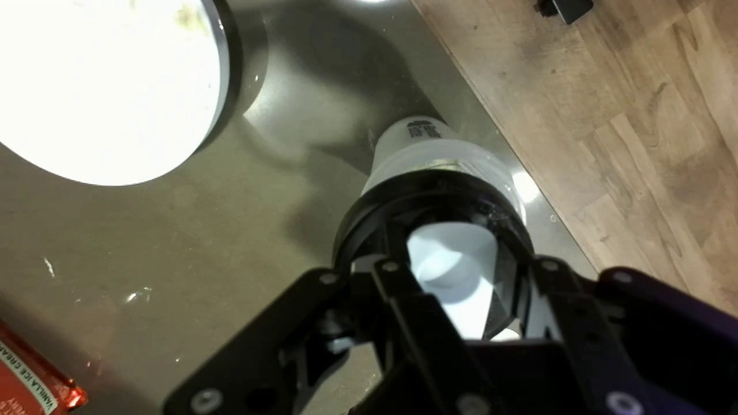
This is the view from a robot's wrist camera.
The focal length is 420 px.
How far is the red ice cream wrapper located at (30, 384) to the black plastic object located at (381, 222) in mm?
434 millimetres

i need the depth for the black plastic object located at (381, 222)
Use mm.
164 millimetres

